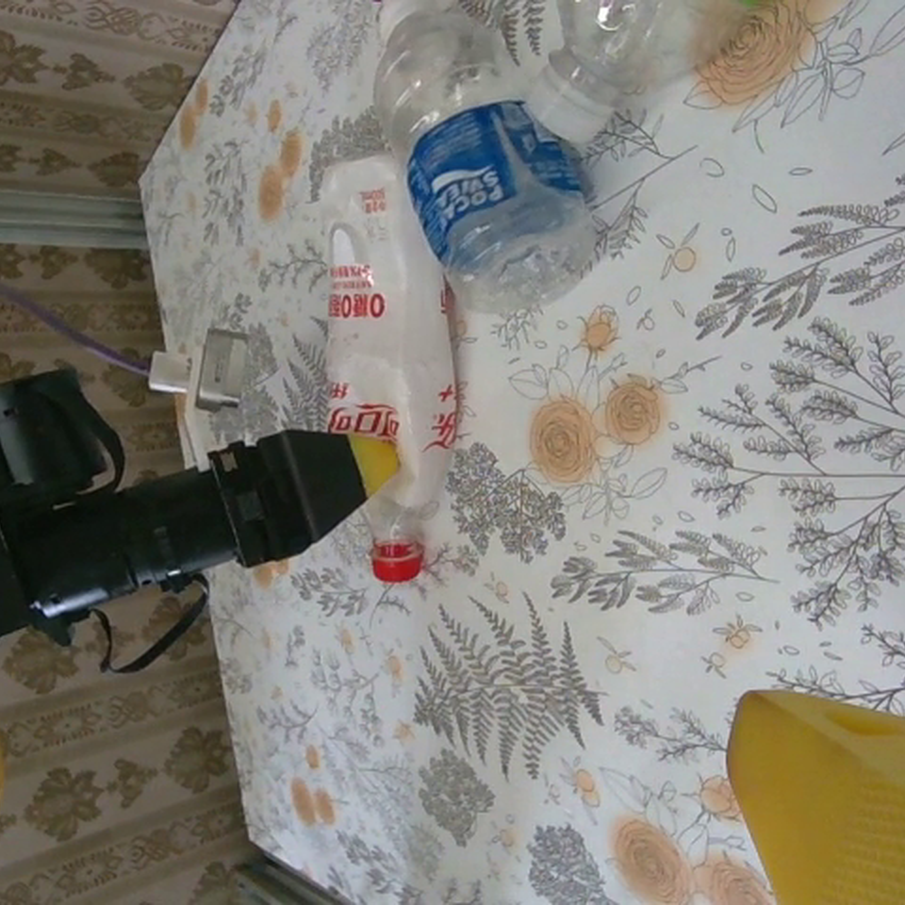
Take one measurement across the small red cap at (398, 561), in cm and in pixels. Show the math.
Physical size: about 2.9 cm
Edges: (372, 561), (421, 561)
Size in pixels = 421 - 372 = 49 px
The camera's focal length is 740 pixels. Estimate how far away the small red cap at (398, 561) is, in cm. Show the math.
Distance = focal length * physical size / size in pixels = 740 * 2.9 / 49 = 43.8 cm
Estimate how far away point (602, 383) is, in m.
0.32
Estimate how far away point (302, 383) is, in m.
0.55
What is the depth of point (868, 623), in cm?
24.4
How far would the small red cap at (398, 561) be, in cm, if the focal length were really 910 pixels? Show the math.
Distance = focal length * physical size / size in pixels = 910 * 2.9 / 49 = 53.9 cm
